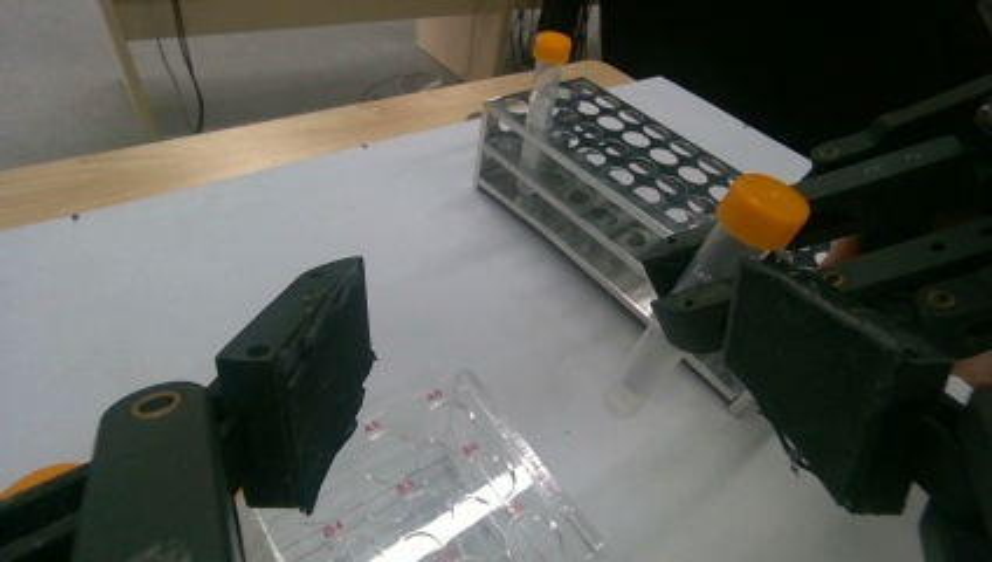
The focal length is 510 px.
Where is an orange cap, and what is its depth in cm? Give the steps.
Position in the image: (763, 209)
Endpoints: (731, 190), (796, 233)
Size in pixels = √((796 − 731)² + (233 − 190)²) = 78 px
Actual size ≈ 1.9 cm
Depth = focal length × actual size ÷ size in pixels = 510 × 1.9 ÷ 78 = 12.4 cm
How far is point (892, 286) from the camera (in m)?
0.123
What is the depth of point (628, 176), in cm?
30.3
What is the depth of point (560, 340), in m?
0.304
